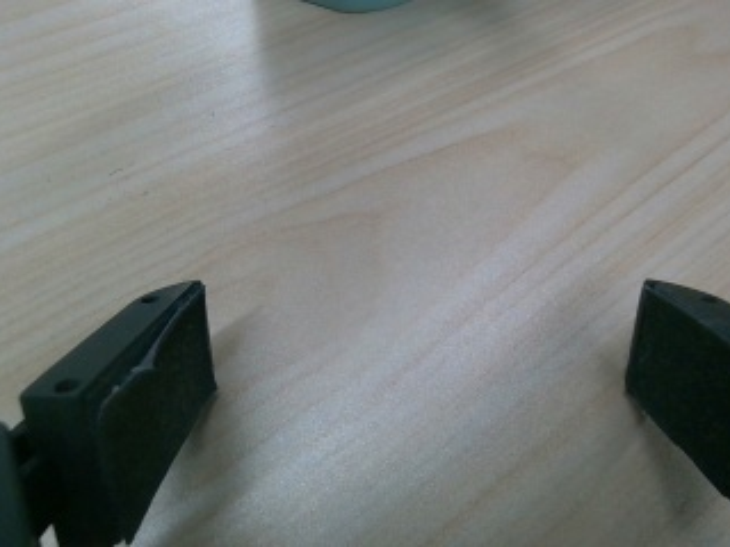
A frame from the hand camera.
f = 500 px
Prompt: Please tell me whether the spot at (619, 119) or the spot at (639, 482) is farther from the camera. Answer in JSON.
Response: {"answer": "spot at (619, 119)"}

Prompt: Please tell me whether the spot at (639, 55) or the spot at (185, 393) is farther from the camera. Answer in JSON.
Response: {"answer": "spot at (639, 55)"}

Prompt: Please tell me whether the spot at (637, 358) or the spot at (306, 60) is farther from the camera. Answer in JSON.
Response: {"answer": "spot at (306, 60)"}

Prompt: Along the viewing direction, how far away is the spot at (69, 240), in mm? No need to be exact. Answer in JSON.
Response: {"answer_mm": 118}

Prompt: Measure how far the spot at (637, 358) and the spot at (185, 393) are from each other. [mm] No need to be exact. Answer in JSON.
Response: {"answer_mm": 79}

